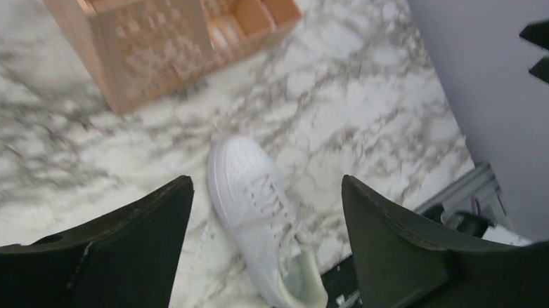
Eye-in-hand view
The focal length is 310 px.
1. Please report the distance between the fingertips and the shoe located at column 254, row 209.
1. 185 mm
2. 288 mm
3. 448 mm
2
